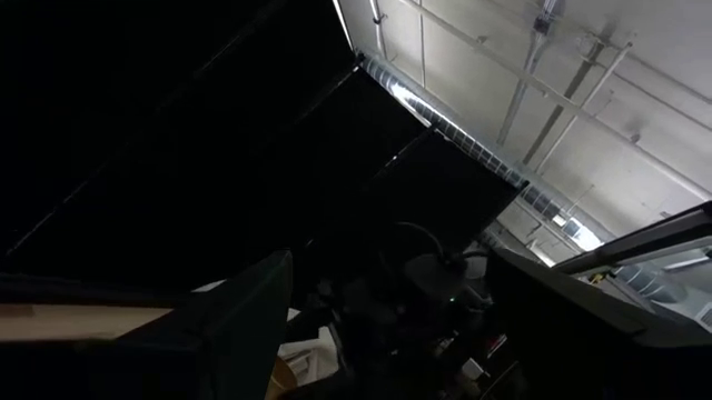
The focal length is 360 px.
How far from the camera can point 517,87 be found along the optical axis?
2.673 metres

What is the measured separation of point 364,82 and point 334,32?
280mm

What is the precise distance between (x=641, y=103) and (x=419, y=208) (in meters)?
1.512

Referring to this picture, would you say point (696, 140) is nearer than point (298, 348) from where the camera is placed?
No

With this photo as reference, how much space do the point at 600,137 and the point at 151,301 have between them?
2.770 meters

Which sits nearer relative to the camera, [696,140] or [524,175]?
[696,140]

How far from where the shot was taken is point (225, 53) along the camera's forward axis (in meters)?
1.471

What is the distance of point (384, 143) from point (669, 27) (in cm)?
140.5

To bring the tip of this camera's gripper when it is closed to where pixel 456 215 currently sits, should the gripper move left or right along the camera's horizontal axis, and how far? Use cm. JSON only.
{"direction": "right", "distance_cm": 39.9}

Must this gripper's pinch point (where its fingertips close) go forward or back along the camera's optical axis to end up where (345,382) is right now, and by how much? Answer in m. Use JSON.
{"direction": "forward", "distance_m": 0.262}

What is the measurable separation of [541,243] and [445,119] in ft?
5.340

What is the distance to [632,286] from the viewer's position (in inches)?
111.37

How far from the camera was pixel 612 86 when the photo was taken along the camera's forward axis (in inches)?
81.55

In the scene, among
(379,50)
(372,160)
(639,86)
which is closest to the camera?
(372,160)

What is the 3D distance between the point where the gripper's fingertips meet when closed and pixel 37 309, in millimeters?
426

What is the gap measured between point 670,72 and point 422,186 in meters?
1.398

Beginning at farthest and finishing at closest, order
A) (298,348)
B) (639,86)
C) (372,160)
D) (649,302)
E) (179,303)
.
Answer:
(649,302)
(639,86)
(372,160)
(298,348)
(179,303)

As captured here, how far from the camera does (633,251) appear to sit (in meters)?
1.976

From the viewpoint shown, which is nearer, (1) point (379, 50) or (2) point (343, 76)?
(2) point (343, 76)

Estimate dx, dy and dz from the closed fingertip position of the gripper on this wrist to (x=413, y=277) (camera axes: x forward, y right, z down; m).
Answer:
(0.281, 0.049, 0.061)

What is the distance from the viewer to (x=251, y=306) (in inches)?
2.97

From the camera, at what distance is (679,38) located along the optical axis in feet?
5.348

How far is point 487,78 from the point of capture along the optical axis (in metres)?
2.874

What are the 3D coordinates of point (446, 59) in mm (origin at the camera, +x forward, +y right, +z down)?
(3121, 766, -1256)

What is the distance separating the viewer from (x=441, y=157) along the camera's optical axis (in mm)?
1621

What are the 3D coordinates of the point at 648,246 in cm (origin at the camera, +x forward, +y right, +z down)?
(185.0, 150.4, 22.1)

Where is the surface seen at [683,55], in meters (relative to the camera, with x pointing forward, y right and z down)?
(1.665, 1.517, -0.694)
